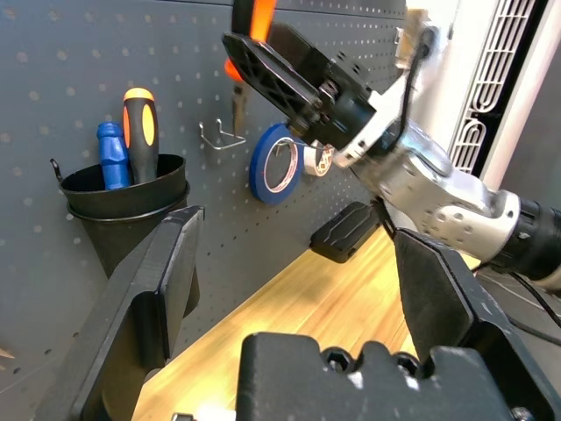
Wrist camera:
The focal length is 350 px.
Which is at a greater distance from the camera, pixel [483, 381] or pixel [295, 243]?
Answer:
Pixel [295, 243].
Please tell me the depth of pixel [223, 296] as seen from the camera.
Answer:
18.3 in.
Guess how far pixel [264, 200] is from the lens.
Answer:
18.5 in.
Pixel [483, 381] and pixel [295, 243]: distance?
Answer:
20.6 in.
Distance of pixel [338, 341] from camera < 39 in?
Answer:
Yep.
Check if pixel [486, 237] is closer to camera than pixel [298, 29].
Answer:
Yep.
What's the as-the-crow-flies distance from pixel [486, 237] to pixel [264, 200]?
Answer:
10.6 in.
